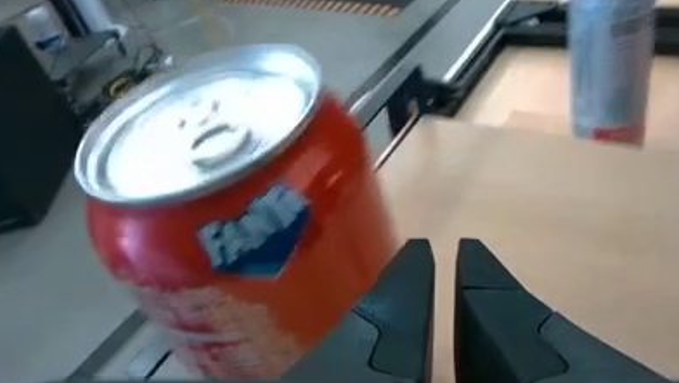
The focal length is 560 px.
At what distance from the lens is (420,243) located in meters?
0.10

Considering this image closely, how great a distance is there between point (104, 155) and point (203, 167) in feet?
0.07

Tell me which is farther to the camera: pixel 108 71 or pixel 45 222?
pixel 108 71

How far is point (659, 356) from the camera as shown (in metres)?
0.18

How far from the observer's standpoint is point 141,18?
3520mm

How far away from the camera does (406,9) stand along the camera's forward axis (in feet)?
8.87

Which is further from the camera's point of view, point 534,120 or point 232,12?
point 232,12

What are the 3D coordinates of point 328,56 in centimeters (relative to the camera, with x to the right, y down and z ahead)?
(-4.8, -61.7, 254.6)

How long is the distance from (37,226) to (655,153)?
7.423 feet

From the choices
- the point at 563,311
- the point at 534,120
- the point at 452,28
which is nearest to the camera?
the point at 563,311

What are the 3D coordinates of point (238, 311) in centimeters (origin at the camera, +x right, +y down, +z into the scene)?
(-2.3, 2.7, 13.0)

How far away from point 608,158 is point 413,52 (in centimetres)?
221.9

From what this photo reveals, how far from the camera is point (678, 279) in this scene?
7.60 inches

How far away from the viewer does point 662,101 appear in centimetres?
49.0

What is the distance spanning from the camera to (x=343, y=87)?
91.17 inches

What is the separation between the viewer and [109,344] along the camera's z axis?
5.273 ft

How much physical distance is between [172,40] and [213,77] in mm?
3238

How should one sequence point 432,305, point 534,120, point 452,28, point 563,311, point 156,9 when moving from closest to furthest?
point 432,305 < point 563,311 < point 534,120 < point 452,28 < point 156,9

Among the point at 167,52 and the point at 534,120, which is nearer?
the point at 534,120

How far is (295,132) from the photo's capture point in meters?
0.12

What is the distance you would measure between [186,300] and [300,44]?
2.69 m

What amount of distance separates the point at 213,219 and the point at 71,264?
2.00 meters

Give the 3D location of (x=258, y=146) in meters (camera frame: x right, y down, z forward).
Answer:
(-0.016, -0.009, 0.117)
